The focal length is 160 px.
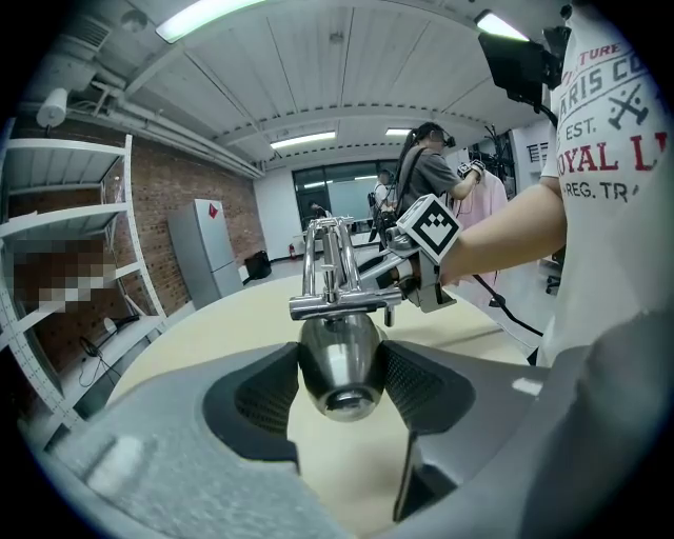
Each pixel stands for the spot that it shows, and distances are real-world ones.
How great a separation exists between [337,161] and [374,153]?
3.462 ft

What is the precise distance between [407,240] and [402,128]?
11.076ft

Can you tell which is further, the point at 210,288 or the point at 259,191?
the point at 259,191

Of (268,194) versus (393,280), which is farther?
(268,194)

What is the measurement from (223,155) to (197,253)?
1947 millimetres

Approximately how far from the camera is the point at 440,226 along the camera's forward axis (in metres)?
0.176

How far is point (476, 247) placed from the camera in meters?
0.190

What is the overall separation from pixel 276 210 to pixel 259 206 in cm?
49.0

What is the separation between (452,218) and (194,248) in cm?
214.2

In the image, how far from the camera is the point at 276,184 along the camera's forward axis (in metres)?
3.866

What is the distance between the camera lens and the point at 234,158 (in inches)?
88.86

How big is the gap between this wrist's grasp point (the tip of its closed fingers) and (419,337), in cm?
26.4

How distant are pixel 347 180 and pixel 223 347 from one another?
4710 mm

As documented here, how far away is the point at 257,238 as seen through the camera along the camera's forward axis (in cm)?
377.6

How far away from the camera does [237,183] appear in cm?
300.4

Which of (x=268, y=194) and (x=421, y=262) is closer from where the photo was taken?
(x=421, y=262)

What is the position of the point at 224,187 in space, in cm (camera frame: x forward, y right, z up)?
(254.0, -221.8, 155.6)

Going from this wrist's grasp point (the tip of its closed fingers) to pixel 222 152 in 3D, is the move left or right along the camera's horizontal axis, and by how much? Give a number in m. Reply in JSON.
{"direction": "left", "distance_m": 1.885}

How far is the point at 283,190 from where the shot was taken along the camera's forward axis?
3932 millimetres

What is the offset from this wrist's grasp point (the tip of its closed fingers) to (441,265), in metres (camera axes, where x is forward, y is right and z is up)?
(0.092, 0.139, 0.055)

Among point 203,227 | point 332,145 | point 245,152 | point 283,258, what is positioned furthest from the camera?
point 283,258

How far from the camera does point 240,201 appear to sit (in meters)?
3.115

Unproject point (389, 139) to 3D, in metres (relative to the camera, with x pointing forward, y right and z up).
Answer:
(3.322, 1.311, 3.277)

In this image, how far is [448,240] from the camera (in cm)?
17.6

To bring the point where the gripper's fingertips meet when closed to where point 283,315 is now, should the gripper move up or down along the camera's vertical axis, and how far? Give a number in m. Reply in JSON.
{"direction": "down", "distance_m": 0.099}

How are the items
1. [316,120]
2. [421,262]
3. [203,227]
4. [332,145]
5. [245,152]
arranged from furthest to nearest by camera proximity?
[332,145] → [245,152] → [316,120] → [203,227] → [421,262]

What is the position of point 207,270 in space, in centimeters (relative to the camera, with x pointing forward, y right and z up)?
(149.6, -146.1, -3.4)
